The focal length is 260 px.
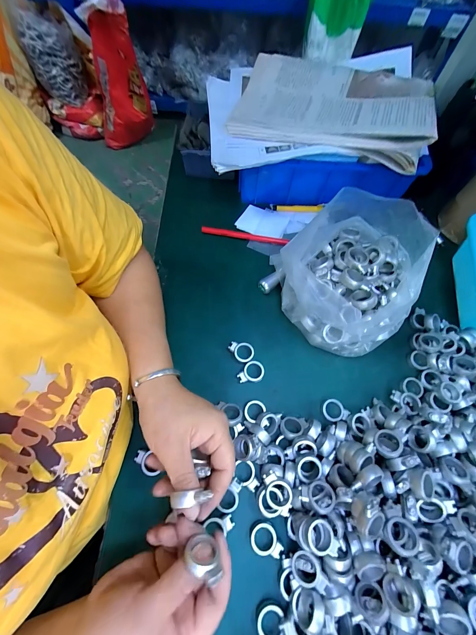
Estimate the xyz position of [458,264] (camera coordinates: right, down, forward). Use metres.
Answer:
(0.328, -0.078, 0.382)

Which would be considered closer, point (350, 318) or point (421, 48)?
point (350, 318)

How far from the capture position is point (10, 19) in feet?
5.035

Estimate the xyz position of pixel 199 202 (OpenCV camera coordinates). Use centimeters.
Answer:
(-7.2, -21.7, 48.6)

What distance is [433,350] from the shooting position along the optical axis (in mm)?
331

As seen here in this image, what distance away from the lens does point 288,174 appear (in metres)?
0.394

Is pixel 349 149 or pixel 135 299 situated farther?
pixel 349 149

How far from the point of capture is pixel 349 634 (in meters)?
0.221

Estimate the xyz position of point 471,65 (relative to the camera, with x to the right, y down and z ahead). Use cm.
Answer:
(31.3, -33.7, 34.4)

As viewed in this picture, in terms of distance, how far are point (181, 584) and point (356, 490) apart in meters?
0.166

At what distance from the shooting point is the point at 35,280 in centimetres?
15.9

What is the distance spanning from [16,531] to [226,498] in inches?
6.93

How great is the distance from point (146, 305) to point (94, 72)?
2.392 metres

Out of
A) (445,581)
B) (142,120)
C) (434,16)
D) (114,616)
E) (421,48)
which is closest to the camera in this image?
(114,616)

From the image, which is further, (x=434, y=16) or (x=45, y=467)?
(x=434, y=16)

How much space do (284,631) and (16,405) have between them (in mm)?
293

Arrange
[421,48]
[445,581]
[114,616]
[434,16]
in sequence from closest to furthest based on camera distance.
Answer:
[114,616], [445,581], [434,16], [421,48]

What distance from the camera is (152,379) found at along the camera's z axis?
23.7cm

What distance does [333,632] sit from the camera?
0.217m

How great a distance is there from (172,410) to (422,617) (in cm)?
27.7

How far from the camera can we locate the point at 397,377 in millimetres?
341

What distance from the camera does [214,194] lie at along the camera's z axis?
484 mm

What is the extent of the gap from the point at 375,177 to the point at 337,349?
26.9 cm
